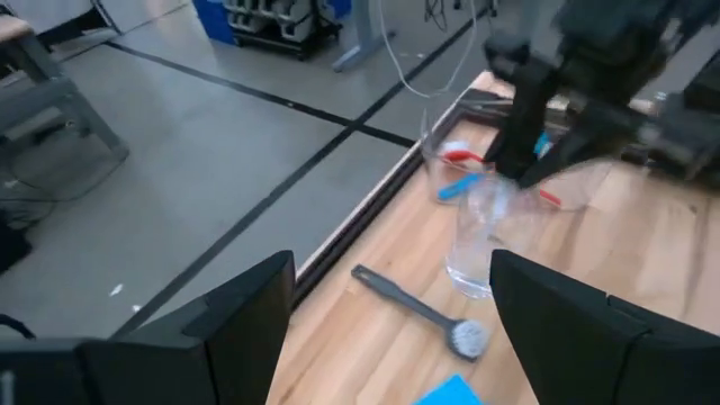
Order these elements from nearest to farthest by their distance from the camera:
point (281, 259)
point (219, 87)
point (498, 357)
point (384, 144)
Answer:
1. point (281, 259)
2. point (498, 357)
3. point (384, 144)
4. point (219, 87)

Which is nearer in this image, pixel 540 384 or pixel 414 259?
pixel 540 384

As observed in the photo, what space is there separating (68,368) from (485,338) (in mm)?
415

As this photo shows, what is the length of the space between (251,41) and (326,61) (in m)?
0.799

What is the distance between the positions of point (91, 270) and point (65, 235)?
14.60 inches

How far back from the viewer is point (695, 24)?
0.839 feet

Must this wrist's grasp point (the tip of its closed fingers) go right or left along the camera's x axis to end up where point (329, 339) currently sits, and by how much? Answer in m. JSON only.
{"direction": "left", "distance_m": 0.052}

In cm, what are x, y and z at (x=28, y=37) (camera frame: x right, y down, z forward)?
(-166.5, -83.6, 180.0)

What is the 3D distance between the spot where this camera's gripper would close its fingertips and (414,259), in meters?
0.409

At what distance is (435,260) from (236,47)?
3.336 m

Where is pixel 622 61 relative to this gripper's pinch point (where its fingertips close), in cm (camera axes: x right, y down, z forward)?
(16.6, -11.7, 13.4)

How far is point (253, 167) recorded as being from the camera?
2.077 meters

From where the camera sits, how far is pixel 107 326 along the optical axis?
1508mm

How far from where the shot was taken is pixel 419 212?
22.29 inches

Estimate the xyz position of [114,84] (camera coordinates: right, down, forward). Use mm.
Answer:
(-2124, -1031, 3077)

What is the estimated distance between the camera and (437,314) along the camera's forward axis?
425 millimetres

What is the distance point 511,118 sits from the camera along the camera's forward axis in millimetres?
292

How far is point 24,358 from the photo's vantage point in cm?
3.4

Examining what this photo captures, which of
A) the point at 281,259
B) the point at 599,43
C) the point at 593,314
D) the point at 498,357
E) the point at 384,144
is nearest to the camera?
the point at 593,314

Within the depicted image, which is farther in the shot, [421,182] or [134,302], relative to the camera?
[134,302]

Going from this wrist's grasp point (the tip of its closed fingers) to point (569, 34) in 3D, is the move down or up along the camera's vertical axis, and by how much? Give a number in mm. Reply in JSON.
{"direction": "up", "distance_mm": 139}

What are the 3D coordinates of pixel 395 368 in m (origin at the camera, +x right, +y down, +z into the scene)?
(0.037, 0.186, 0.414)

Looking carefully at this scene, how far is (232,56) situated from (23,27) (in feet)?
5.017

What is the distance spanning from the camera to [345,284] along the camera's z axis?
1.639 ft

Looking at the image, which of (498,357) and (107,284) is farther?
(107,284)

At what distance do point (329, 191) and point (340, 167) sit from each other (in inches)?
7.32

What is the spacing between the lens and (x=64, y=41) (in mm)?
3775
